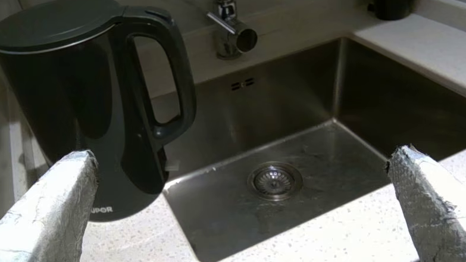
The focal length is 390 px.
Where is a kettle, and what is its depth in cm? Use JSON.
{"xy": [62, 44], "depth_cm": 34.1}
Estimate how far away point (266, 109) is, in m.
0.842
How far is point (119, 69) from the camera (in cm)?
38.5
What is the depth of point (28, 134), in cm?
62.5
